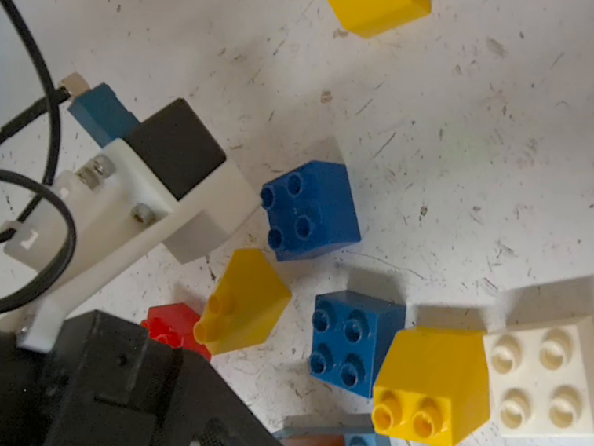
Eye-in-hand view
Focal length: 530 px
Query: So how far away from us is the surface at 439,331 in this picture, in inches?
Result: 7.3 inches
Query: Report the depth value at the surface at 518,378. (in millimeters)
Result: 152 millimeters
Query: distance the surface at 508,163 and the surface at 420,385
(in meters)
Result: 0.078 meters
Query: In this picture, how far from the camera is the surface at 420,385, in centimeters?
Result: 16.8 centimeters
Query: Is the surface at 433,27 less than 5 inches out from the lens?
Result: nope
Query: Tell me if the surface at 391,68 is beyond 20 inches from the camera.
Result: nope
